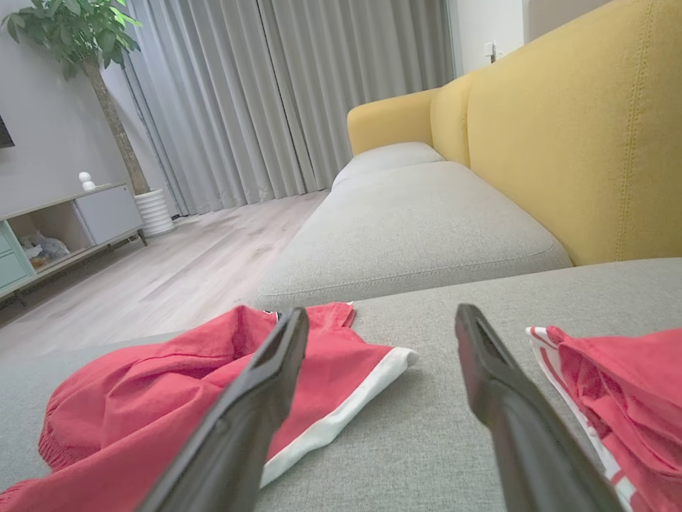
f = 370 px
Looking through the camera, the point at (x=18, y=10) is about 9 feet away.
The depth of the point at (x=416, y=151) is 7 feet.
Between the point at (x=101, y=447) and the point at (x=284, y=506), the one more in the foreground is the point at (x=284, y=506).
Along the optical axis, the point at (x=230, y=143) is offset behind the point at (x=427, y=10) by 2 feet.
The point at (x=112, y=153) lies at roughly 11 feet from the camera.
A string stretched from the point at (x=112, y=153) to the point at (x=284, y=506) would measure 12 feet.
